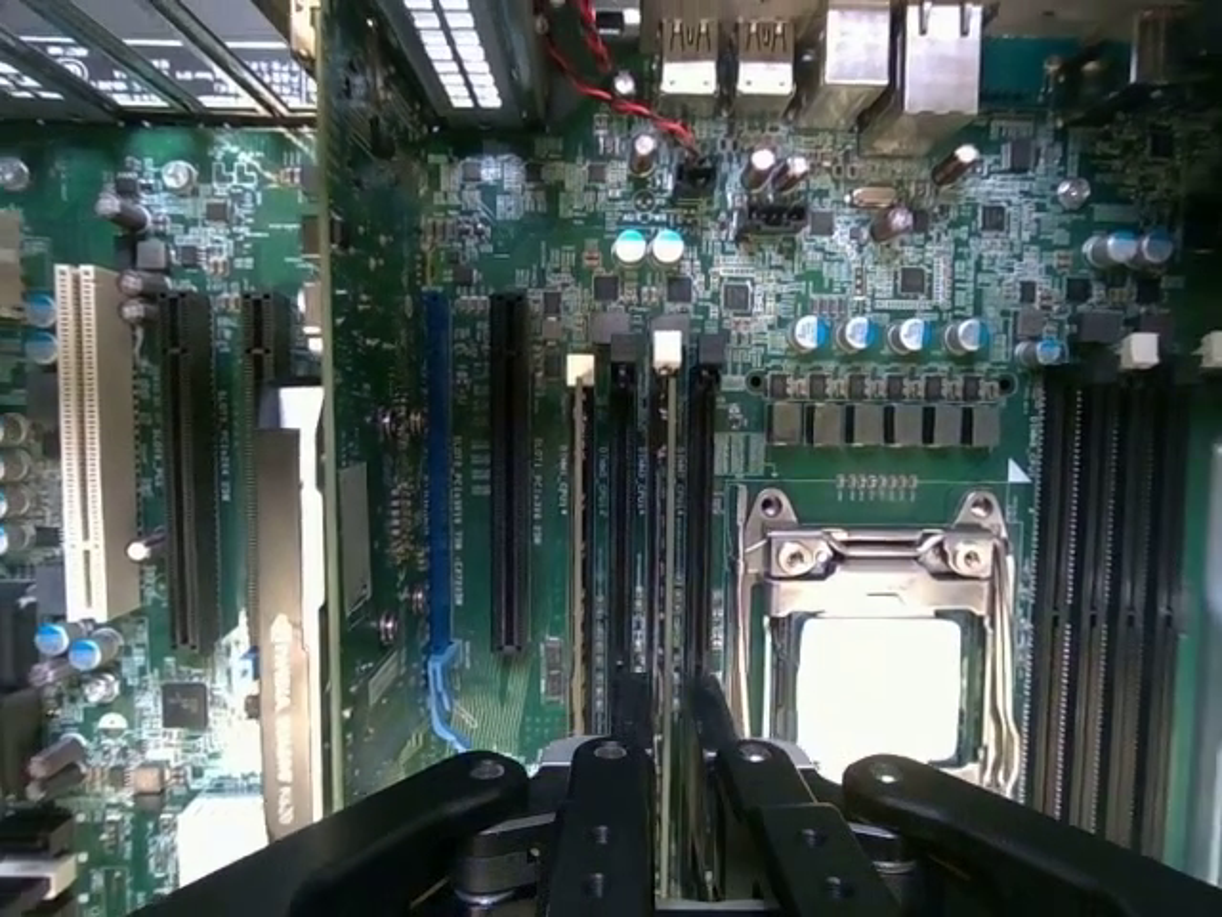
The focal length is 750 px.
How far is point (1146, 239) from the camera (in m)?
0.187
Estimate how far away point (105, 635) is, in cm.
19.3
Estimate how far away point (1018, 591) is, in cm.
20.0
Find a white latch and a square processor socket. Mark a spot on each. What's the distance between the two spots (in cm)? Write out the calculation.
White latch: at (669, 348), depth ≈ 17.5 cm
Square processor socket: at (881, 660), depth ≈ 19.3 cm
Gap in the image plane ≈ 9.6 cm
Depth gap = 19.3 − 17.5 = 1.8 cm
Straight-line distance = √(gap in the image plane² + depth gap²) = √(9.6² + 1.8²) = 9.8 cm
